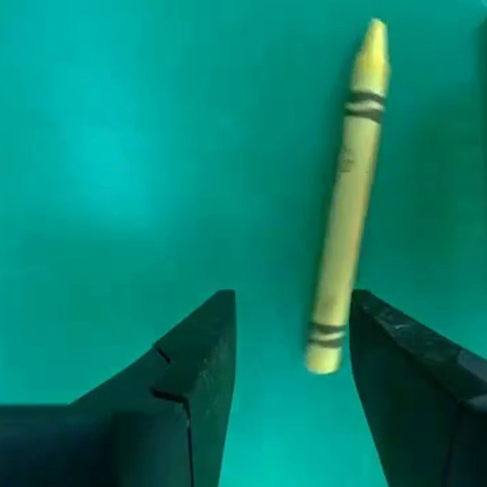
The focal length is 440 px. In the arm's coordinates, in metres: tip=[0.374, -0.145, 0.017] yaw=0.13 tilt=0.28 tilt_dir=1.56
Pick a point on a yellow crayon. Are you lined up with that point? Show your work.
Yellow crayon: at (345, 254)
Going straight down, the gripper lands at: (294, 302)
Gap right in the picture ≈ 0.012 m
Gap up in the picture ≈ 0.014 m
Picture right, in the arm's axes = (cos(yaw), sin(yaw)) = (cos(0.13), sin(0.13)) = (0.992, 0.130)
Picture up, in the arm's axes = (-sin(yaw), cos(yaw)) = (-0.130, 0.992)
Move = gap right × picture right + gap up × picture up = 0.012 × (0.992, 0.130) + 0.014 × (-0.130, 0.992) = (0.010, 0.015) m
New position = tip + move = (0.374, -0.145) + (0.010, 0.015) = (0.384, -0.130) m
Length of the move = √(0.010² + 0.015²) = 0.018 m
Lined up (within 0.02 m)? 0.018 < 0.02, so yes
